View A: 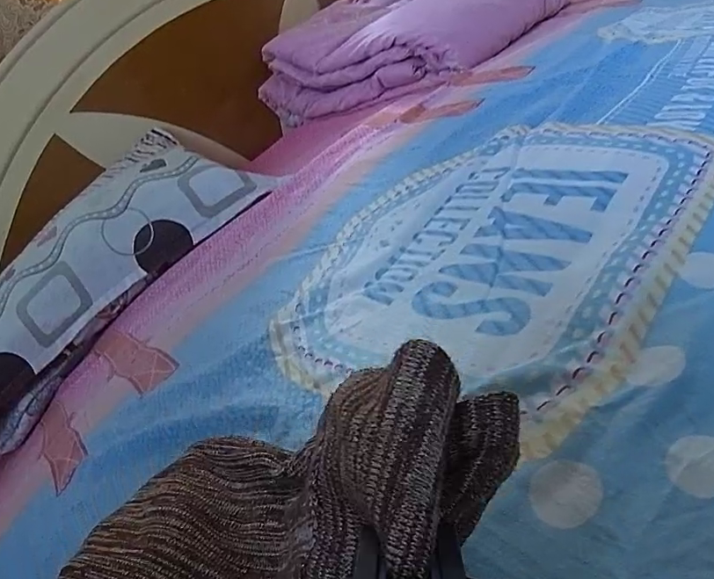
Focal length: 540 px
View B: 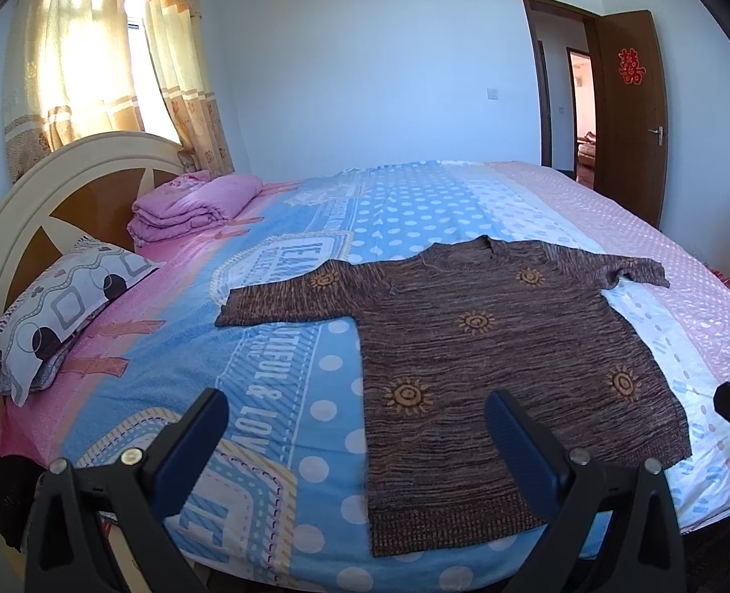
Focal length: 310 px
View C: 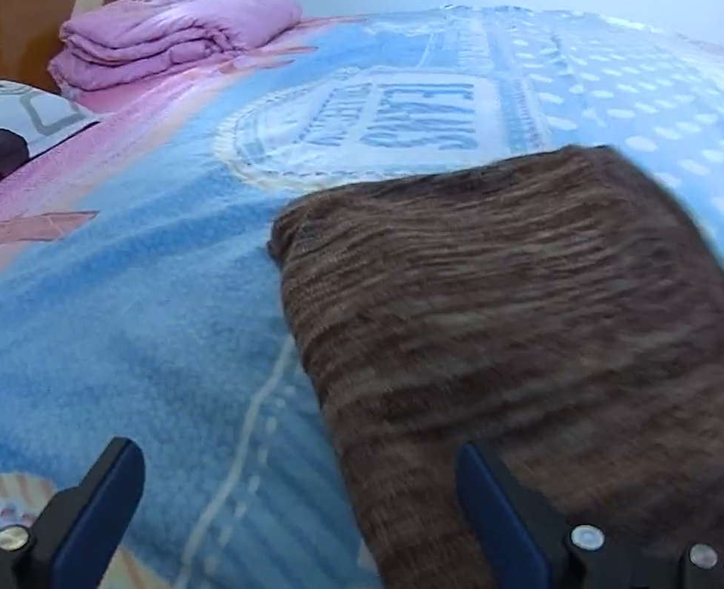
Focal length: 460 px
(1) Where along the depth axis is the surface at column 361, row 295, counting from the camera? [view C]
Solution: 16.0 centimetres
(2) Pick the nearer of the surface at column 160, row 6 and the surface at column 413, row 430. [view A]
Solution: the surface at column 413, row 430
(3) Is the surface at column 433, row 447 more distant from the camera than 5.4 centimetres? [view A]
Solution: yes
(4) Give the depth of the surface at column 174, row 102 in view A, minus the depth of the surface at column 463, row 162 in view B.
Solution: -40.7 centimetres
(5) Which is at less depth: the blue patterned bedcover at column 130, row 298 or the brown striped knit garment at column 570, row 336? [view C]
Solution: the brown striped knit garment
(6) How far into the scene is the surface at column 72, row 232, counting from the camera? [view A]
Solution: 65.5 centimetres
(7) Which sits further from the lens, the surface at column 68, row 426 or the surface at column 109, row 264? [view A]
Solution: the surface at column 109, row 264
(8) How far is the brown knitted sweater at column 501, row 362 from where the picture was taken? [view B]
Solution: 33.8 centimetres
